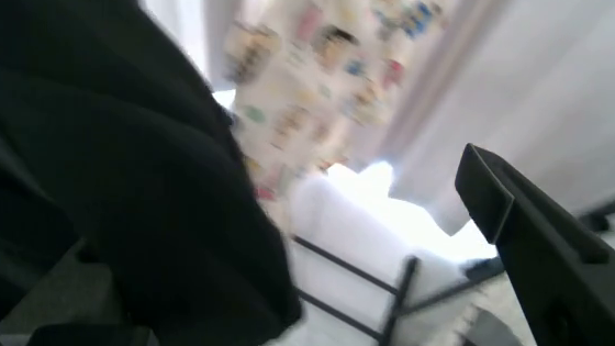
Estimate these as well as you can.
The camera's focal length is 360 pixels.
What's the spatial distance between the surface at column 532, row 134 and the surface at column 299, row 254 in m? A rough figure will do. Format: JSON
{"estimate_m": 0.71}
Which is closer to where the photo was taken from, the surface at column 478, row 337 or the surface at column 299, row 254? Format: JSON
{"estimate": "surface at column 478, row 337"}
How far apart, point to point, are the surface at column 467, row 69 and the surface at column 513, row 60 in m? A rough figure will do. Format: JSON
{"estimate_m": 0.10}
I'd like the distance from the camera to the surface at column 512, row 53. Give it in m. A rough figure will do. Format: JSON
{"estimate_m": 0.72}
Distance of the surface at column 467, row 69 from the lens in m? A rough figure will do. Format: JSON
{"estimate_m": 0.81}
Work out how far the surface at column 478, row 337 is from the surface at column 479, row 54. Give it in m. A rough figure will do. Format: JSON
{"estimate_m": 0.70}
